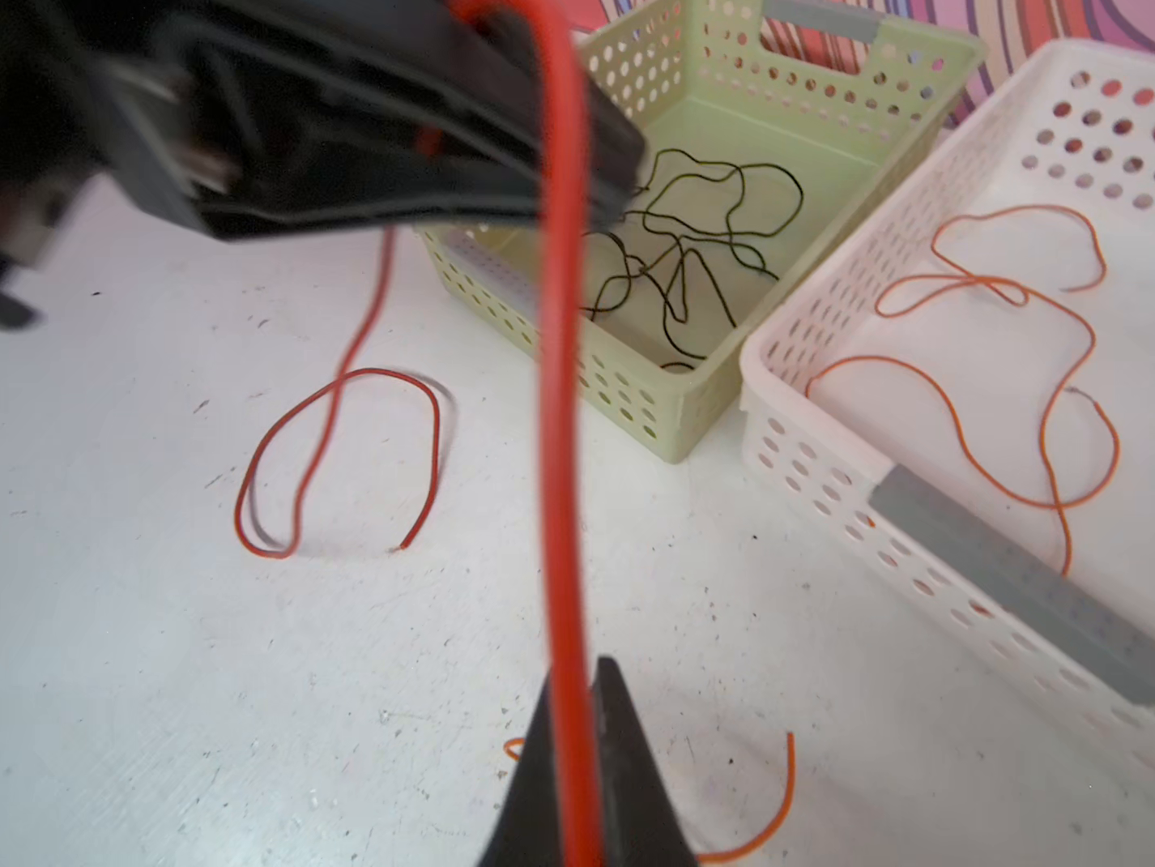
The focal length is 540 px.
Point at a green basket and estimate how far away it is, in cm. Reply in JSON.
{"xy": [721, 99], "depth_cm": 43.8}
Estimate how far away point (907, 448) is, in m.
0.27
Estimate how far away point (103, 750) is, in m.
0.24
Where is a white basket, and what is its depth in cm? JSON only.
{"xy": [1104, 646], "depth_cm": 14.5}
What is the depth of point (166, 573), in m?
0.28
